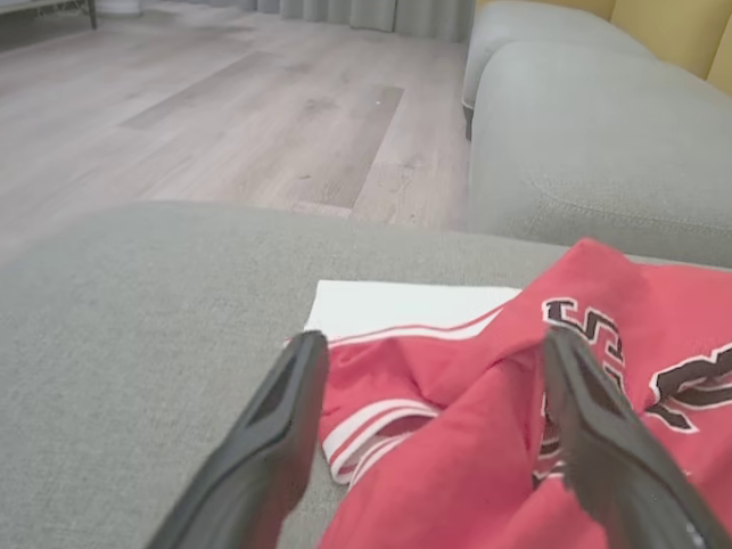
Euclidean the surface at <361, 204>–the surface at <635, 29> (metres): 1.49
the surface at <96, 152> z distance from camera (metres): 1.48
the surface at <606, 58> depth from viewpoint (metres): 1.30
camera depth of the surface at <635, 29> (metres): 2.05
